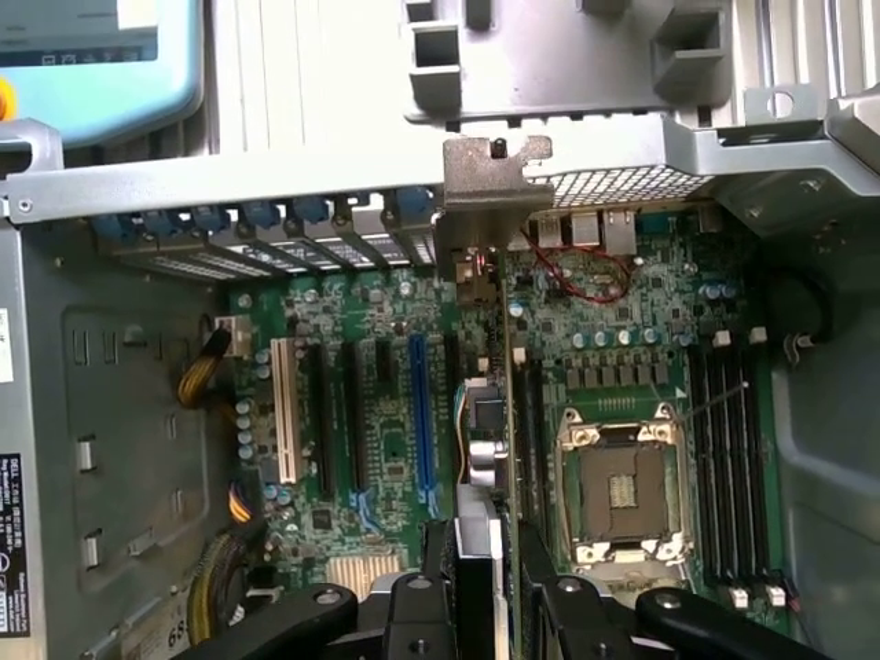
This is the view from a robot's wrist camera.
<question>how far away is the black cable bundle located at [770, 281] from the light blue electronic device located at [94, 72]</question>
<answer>0.419 m.</answer>
